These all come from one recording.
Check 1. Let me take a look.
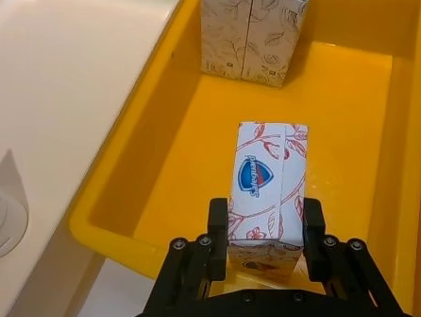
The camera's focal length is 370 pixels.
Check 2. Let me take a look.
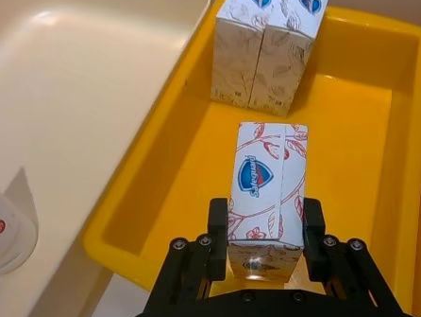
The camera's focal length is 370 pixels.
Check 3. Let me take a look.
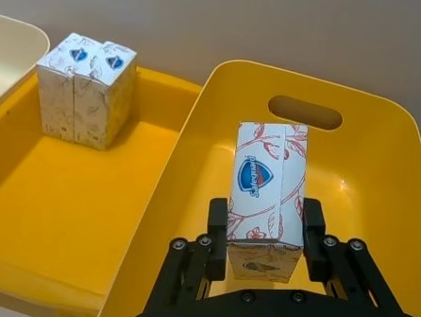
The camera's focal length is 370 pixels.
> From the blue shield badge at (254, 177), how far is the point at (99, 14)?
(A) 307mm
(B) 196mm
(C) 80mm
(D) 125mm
(A)
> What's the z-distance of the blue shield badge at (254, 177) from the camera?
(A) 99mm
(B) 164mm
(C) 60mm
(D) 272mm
(B)
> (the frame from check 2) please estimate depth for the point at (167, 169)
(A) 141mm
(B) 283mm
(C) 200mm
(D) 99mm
(B)
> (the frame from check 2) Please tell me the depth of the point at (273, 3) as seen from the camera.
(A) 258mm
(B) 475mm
(A)
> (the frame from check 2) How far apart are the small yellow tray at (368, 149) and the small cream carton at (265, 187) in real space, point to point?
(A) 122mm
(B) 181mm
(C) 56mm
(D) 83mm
(B)
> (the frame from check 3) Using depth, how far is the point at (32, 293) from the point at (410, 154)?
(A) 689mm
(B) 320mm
(B)
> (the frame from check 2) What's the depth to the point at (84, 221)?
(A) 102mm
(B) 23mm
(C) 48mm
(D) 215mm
(D)
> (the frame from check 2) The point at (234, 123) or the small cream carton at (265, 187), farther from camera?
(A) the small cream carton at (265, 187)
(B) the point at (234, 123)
(B)
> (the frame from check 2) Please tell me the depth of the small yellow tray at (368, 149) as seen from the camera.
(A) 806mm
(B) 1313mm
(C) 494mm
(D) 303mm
(D)
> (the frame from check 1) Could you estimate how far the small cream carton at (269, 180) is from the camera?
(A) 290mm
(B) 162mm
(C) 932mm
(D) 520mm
(B)
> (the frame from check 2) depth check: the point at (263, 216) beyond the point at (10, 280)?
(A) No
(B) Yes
(A)
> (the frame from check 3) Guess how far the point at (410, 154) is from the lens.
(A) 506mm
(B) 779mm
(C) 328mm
(C)
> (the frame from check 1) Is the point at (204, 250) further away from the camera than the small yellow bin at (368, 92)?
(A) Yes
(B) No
(B)
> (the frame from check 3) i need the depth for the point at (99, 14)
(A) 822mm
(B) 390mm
(B)
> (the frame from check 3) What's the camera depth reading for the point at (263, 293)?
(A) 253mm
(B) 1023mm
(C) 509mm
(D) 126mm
(D)
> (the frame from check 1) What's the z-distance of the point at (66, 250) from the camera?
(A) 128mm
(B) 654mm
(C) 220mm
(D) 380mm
(C)
